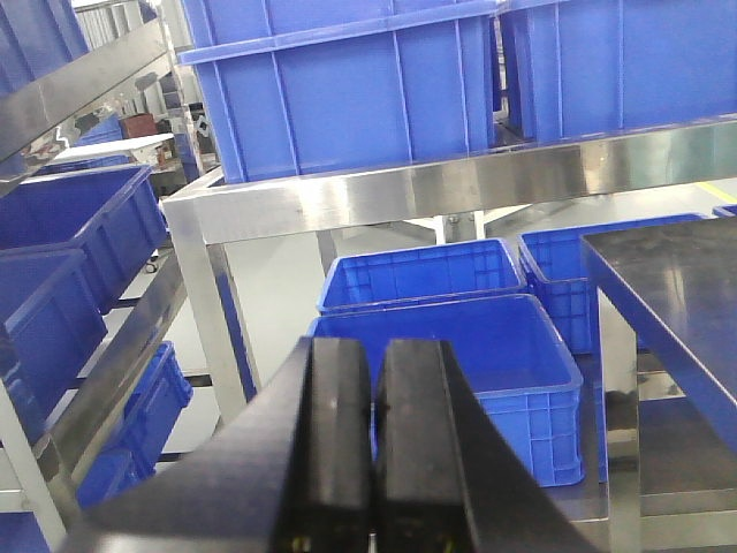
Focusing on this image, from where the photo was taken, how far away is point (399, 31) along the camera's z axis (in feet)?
1.985

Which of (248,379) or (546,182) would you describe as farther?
(248,379)

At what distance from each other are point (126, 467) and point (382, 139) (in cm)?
80.5

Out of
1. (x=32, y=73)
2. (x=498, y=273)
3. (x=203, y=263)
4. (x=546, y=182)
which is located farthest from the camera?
(x=498, y=273)

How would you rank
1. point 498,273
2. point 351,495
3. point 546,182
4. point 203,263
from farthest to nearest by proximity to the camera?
1. point 498,273
2. point 203,263
3. point 546,182
4. point 351,495

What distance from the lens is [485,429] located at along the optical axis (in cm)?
8.6

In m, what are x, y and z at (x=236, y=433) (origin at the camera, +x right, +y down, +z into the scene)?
(-0.017, 0.026, 0.082)

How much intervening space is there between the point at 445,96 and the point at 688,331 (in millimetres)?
344

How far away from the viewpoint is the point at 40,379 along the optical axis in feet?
2.798

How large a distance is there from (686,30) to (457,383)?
0.658 m

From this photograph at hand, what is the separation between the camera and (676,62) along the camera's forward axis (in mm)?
616

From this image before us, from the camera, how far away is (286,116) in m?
0.647

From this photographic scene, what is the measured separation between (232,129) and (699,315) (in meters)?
0.495

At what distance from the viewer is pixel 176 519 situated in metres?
0.060

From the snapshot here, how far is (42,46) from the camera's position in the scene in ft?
3.432

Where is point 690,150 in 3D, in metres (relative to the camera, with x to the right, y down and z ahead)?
(0.336, -0.102, 0.575)

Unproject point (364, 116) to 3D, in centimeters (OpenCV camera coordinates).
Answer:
(1.0, -15.3, 64.4)

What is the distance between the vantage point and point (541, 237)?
4.610 ft

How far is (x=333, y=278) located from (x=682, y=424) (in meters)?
0.717

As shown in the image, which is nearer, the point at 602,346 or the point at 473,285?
the point at 602,346

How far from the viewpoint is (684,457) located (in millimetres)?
826

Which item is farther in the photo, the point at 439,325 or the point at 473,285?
the point at 473,285

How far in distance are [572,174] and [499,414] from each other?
36.7 centimetres
